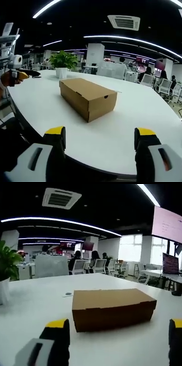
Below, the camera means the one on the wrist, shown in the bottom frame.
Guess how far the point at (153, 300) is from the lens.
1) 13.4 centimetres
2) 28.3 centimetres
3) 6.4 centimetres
2)
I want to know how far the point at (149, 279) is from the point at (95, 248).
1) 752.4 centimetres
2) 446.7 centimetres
2)
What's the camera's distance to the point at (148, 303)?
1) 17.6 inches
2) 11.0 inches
2)
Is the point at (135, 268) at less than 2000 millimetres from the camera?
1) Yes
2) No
2)
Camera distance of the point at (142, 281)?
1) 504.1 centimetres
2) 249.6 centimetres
2)
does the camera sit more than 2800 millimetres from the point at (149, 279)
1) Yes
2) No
2)
